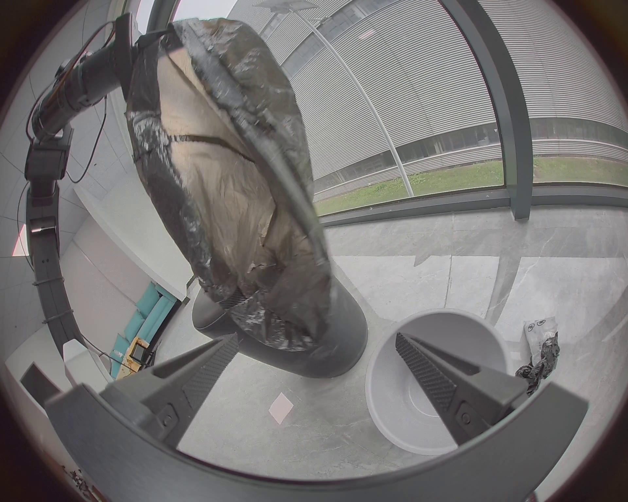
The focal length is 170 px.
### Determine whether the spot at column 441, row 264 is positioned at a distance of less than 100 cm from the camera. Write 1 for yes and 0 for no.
1

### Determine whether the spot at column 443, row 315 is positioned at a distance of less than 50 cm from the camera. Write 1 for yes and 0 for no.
1

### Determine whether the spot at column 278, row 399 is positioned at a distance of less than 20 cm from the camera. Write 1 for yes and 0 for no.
0

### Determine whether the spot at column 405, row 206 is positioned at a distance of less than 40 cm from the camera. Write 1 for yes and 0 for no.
0

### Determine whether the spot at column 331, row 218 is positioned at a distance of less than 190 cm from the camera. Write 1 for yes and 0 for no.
1

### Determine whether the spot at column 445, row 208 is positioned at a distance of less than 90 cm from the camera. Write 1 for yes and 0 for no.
1

